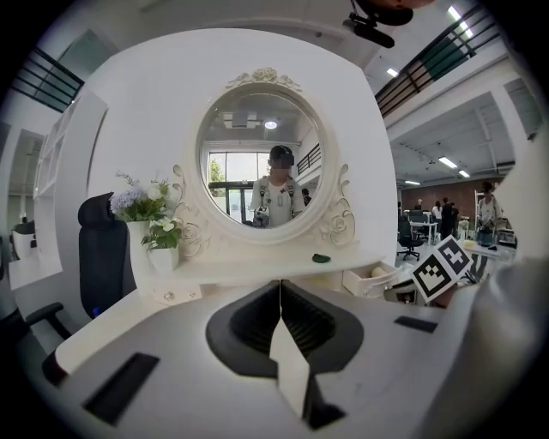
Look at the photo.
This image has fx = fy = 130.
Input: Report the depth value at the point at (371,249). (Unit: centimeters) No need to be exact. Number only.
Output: 50
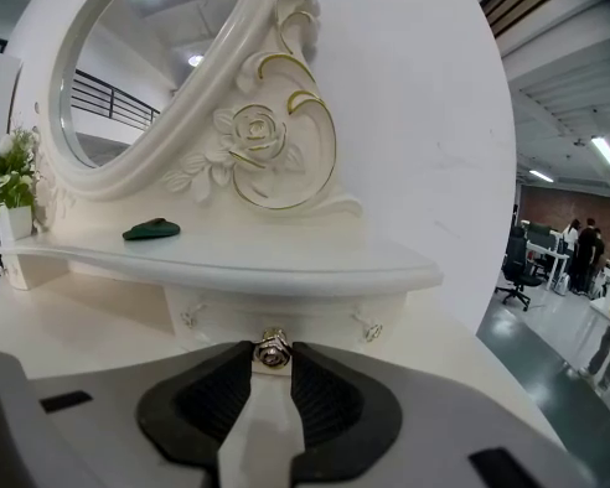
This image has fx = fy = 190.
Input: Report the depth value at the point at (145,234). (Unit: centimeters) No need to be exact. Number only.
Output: 13
